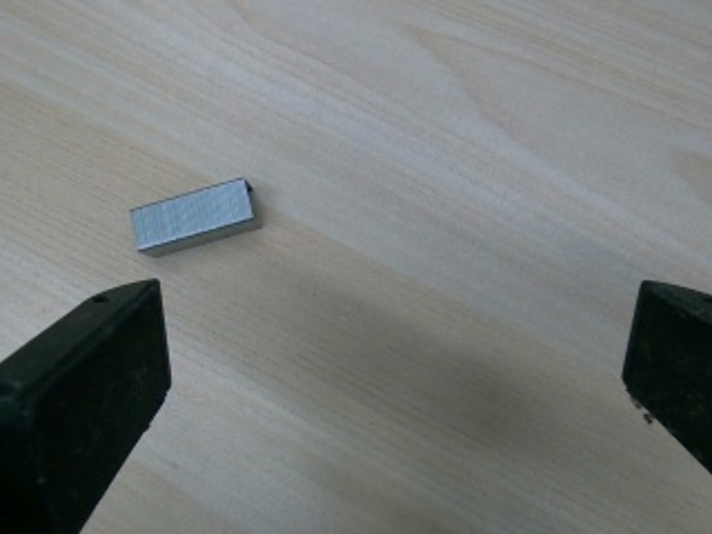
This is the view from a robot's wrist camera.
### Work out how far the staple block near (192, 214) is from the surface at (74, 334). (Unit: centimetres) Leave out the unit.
6.9

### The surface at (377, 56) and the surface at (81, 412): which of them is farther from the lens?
surface at (377, 56)

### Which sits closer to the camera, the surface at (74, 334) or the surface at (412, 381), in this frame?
surface at (74, 334)

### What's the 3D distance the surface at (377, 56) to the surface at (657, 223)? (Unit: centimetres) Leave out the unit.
9.4

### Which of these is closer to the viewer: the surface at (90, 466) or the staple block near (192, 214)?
surface at (90, 466)

